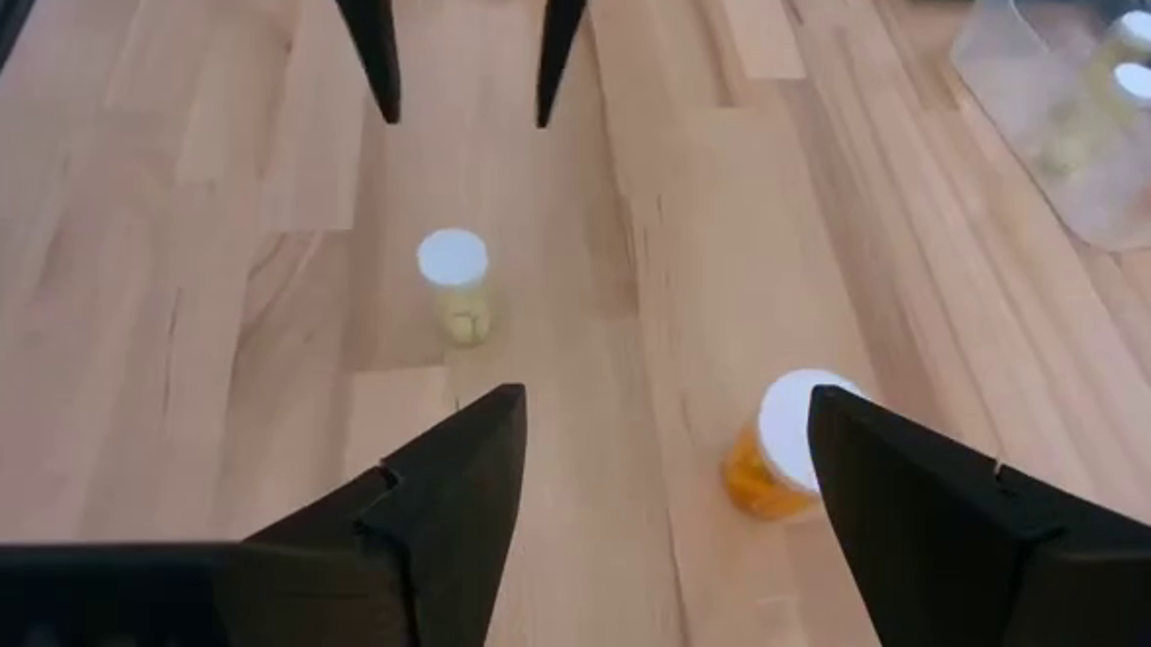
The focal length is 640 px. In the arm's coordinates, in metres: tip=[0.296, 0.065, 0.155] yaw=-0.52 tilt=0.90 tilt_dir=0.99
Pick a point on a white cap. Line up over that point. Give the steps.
White cap: pixel (787, 400)
Spot straight below the gripper: (611, 566)
Offset right in the image ≈ 0.059 m
Offset up in the image ≈ 0.046 m
Image right, in the arm's axes = (cos(yaw), sin(yaw)) = (cos(-0.52), sin(-0.52)) = (0.868, -0.497)
Image up, in the arm's axes = (-sin(yaw), cos(yaw)) = (0.497, 0.868)
Move = offset right × image right + offset up × image up = 0.059 × (0.868, -0.497) + 0.046 × (0.497, 0.868) = (0.074, 0.011) m
Target = tip + move = (0.296, 0.065) + (0.074, 0.011) = (0.370, 0.076) m
Distance to move = √(0.074² + 0.011²) = 0.075 m
Already lined up (within 0.02 m)? 0.075 ≥ 0.02, so no
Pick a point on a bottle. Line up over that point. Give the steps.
Bottle: pixel (451, 249)
Spot straight below the gripper: (611, 566)
Offset right in the image ≈ -0.067 m
Offset up in the image ≈ 0.105 m
Image right, in the arm's axes = (cos(yaw), sin(yaw)) = (cos(-0.52), sin(-0.52)) = (0.868, -0.497)
Image up, in the arm's axes = (-sin(yaw), cos(yaw)) = (0.497, 0.868)
Move = offset right × image right + offset up × image up = -0.067 × (0.868, -0.497) + 0.105 × (0.497, 0.868) = (-0.006, 0.124) m
Target = tip + move = (0.296, 0.065) + (-0.006, 0.124) = (0.290, 0.189) m
Distance to move = √((-0.006)² + 0.124²) = 0.124 m
Already lined up (within 0.02 m)? 0.124 ≥ 0.02, so no
